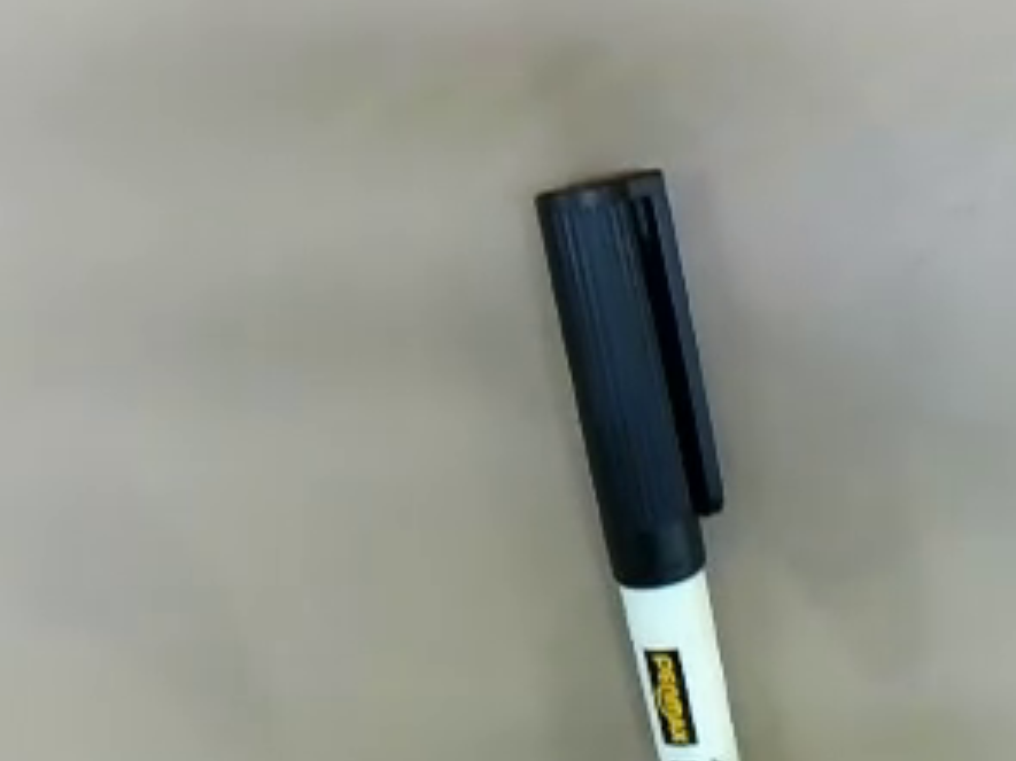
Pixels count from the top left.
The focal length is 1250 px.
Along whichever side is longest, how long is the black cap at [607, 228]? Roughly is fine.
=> 5 centimetres
